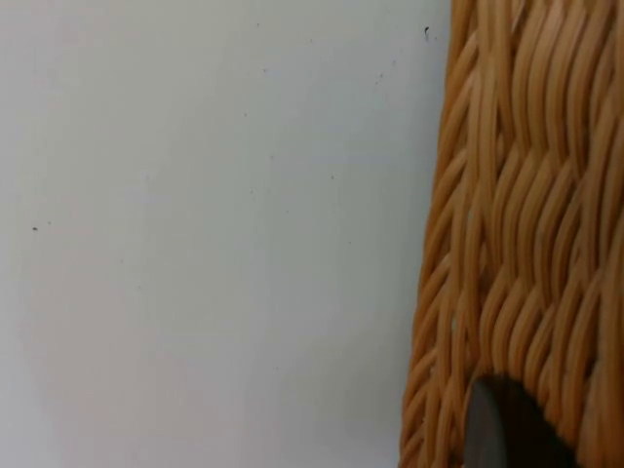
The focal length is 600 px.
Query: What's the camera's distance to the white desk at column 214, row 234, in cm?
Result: 22.6 cm
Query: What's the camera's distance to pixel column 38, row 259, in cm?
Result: 19.4 cm
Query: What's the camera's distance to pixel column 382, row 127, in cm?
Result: 25.9 cm
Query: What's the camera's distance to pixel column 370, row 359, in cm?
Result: 27.9 cm
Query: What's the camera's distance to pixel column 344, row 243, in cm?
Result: 25.9 cm
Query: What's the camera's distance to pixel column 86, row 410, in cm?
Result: 21.1 cm
